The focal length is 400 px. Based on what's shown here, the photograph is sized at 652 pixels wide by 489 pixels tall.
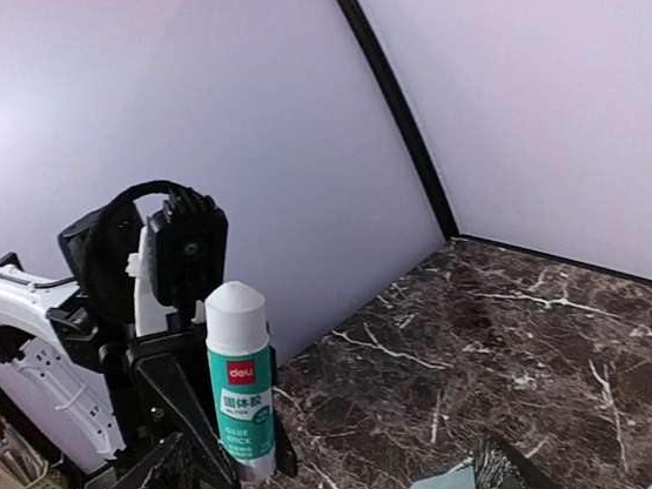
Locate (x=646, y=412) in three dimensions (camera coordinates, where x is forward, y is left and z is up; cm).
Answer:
(32.1, -35.6, -18.4)

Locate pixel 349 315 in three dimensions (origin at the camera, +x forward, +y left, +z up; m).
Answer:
(0.855, -0.050, -0.152)

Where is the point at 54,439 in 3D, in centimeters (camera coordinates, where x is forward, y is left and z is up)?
(62.6, 55.5, -39.2)

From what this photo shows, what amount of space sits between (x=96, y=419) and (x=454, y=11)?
2.656 feet

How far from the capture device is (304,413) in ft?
1.996

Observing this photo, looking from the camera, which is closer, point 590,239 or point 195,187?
point 590,239

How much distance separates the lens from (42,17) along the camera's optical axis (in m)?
0.508

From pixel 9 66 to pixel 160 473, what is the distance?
755 millimetres

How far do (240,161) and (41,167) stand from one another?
14.23 inches

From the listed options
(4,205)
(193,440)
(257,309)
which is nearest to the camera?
(257,309)

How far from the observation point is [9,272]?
370mm

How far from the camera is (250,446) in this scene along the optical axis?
0.144 meters

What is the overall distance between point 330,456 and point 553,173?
1.809 feet

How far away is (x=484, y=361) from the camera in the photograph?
52.7 cm

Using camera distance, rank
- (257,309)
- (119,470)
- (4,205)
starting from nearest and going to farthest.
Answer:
(257,309)
(119,470)
(4,205)

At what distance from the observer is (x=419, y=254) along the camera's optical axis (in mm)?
916

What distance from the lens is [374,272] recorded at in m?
0.863

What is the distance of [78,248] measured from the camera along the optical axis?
0.236 m

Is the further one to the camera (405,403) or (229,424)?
(405,403)

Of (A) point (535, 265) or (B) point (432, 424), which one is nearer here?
(B) point (432, 424)

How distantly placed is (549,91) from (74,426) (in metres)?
1.029

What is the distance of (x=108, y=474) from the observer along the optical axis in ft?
2.129

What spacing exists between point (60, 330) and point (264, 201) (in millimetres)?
490
